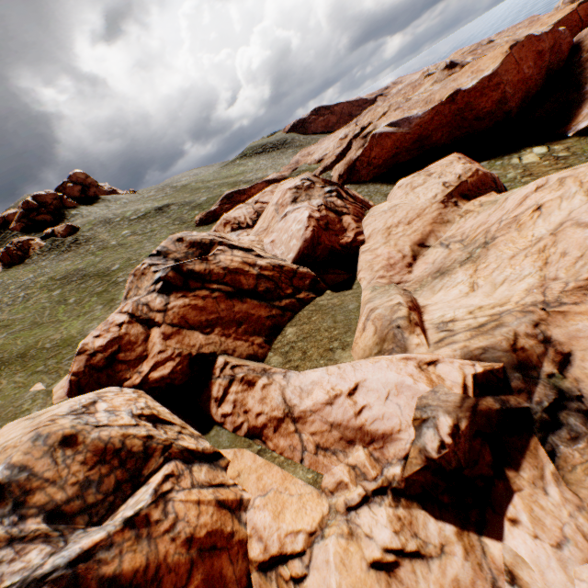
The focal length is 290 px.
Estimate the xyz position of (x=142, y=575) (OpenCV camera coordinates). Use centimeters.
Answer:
(-416, 775, 809)

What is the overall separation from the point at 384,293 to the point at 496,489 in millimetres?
10353

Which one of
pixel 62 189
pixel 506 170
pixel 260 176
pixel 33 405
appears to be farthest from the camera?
pixel 62 189

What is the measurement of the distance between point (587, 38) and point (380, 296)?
60.2m

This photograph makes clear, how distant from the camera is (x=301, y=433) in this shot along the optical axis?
13172mm

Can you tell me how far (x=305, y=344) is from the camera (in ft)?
60.0

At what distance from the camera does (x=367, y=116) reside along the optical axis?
50.9 meters

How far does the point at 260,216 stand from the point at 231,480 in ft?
104

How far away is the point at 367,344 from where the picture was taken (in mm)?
15727

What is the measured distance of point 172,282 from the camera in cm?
1933

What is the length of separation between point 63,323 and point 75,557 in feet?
87.8

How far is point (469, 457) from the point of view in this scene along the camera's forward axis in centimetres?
992

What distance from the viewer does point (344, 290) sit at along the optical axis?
2192cm

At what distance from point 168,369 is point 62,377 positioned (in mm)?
11984

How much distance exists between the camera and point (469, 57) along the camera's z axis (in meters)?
59.2

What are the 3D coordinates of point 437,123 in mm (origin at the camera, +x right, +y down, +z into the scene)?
(19043, -22572, 38938)

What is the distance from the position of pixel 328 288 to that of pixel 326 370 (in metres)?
8.95

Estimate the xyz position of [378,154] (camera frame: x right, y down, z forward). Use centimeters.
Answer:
(1134, -1857, 3922)

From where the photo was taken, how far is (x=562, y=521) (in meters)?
8.46

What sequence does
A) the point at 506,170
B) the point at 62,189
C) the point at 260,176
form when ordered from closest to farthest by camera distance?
the point at 506,170 < the point at 260,176 < the point at 62,189

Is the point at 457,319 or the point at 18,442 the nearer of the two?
the point at 18,442

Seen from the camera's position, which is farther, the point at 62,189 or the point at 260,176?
the point at 62,189

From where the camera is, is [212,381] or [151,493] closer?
[151,493]
